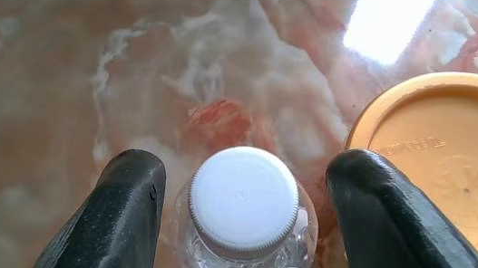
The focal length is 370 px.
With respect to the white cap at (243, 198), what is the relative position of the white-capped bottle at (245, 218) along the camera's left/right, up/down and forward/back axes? 0.0cm right / 0.4cm down / 0.2cm back
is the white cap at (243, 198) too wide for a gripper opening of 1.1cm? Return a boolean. True
